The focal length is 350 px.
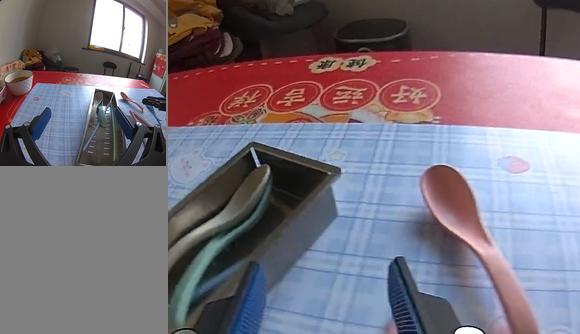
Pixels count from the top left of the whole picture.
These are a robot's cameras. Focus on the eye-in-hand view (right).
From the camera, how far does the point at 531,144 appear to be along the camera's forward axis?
31.0 cm

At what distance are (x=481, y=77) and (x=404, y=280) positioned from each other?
383mm

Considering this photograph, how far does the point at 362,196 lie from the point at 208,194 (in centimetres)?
12.2

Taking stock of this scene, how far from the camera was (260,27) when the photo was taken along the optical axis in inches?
35.75

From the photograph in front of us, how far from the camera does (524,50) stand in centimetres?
112.2

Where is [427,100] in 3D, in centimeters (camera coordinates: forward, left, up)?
(39.2, -6.1, 7.6)

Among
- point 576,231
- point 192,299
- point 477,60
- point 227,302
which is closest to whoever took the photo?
point 227,302

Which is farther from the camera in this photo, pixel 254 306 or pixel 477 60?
pixel 477 60

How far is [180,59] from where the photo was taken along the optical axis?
714 millimetres

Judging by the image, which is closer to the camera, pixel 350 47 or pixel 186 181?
pixel 186 181

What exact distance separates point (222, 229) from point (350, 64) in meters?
0.333

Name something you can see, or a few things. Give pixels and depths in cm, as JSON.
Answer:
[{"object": "tray", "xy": [296, 225], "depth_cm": 21.8}, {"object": "pink spoon", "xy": [467, 225], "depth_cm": 22.9}]

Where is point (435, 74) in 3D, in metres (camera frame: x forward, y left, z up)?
(0.441, -0.081, 0.119)

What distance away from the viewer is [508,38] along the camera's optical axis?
1110 mm

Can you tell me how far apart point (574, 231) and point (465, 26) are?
1051 mm

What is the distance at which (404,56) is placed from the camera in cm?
50.0

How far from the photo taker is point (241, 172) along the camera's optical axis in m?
0.275

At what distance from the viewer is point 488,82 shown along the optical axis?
1.358ft
